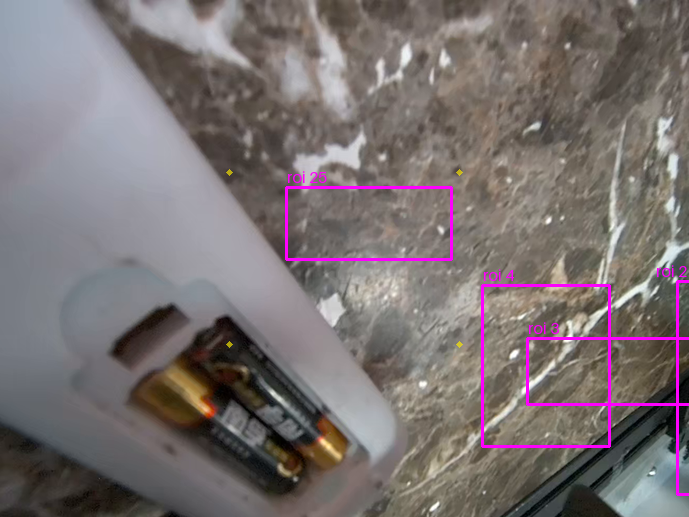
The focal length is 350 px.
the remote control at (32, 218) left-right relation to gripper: Left.
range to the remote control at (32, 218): 1.9 inches.
